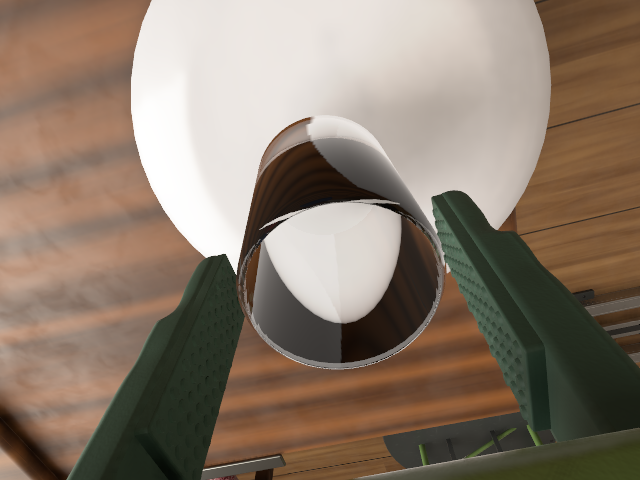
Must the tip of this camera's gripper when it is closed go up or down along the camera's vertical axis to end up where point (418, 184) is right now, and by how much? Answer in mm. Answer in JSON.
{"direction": "up", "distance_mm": 37}

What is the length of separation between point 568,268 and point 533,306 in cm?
130.1

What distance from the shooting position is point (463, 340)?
0.35 m

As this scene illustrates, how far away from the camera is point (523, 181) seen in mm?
270

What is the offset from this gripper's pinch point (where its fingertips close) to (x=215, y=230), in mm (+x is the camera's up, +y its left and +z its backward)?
(8, 77, -138)

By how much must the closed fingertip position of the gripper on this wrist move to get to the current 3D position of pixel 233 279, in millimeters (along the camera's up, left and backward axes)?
(-12, 34, 6)

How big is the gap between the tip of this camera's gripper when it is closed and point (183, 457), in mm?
81

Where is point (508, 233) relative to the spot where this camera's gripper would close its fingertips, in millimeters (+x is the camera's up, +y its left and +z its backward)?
(3, -40, 48)

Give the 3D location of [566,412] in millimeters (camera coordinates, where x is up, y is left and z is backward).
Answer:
(-28, -40, -67)

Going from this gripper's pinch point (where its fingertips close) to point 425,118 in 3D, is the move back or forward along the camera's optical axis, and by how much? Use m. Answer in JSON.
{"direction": "forward", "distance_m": 0.100}

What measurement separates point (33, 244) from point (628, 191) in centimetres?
128.2

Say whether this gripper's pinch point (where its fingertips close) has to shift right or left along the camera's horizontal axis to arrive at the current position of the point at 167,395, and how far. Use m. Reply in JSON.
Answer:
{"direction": "left", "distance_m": 0.037}

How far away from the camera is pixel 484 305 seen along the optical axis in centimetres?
8.9

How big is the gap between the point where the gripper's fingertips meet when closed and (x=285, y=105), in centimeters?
12.9

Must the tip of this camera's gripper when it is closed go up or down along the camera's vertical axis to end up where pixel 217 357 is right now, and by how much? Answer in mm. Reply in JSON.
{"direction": "down", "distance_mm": 31}

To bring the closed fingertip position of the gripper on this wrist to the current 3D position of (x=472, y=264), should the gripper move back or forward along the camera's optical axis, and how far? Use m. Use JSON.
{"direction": "back", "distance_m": 0.052}

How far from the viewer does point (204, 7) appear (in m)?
0.22

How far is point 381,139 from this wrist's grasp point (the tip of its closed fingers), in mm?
127

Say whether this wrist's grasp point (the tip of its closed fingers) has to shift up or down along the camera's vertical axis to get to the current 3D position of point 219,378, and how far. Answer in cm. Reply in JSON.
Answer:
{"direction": "down", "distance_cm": 3.6}

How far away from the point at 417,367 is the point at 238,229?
20.2 centimetres
